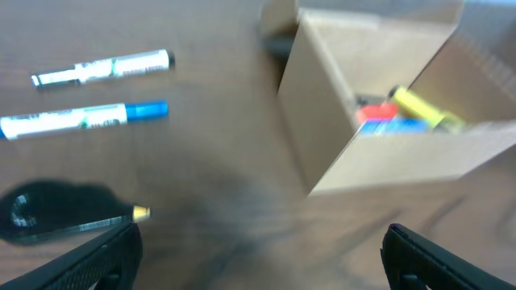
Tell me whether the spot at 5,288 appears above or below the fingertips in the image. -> In the image, the spot at 5,288 is below the fingertips.
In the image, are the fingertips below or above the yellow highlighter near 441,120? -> The fingertips appear below the yellow highlighter near 441,120 in the image.
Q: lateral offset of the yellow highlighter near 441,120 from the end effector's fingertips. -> My estimate is 20.1 cm right.
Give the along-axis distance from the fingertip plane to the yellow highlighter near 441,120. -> Roughly 20.0 cm.
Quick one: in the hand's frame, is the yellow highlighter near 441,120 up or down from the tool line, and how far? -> Move the gripper 2.9 cm down.
